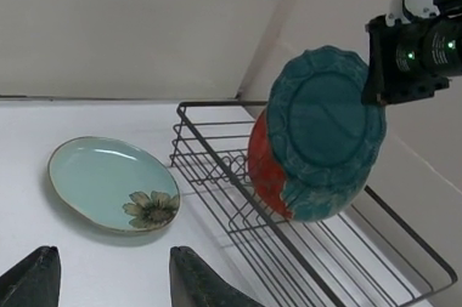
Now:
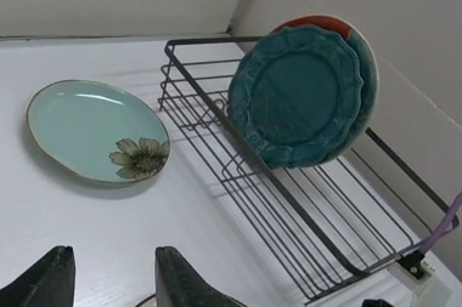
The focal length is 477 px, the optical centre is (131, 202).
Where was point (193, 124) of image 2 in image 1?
[203, 179]
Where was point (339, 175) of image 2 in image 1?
[341, 230]
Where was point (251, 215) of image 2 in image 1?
[256, 267]
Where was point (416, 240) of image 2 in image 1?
[417, 295]
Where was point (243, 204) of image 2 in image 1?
[249, 255]
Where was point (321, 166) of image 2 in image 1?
[324, 222]
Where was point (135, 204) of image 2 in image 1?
[146, 252]
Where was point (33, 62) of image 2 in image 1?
[55, 119]
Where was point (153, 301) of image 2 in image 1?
out of view
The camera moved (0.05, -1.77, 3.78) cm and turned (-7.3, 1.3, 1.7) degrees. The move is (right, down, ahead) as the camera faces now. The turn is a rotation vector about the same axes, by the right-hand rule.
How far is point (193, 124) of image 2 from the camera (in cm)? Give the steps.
In image 1: (203, 179)
Lens distortion: small
With the camera's turn undone = (203, 179) rotated by (7.3, -1.3, -1.7) degrees = (191, 116)
Shift in y = 116 − 124 = -8 px, too small to triangulate
Estimated depth ≈ 74.7 cm
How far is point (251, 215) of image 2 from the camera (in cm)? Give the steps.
In image 1: (256, 267)
Lens distortion: small
With the camera's turn undone = (256, 267) rotated by (7.3, -1.3, -1.7) degrees = (244, 202)
Shift in y = 202 − 215 = -13 px
Pixels from centre = 202 − 202 = 0 px
Depth = (focal length × move down − pixels from centre × move ahead) / shift = (477 × (-1.77) − 0 × 3.78) / (-13) = (-844.29 − 0) / (-13) = -844.29 / (-13) = 64.9 cm
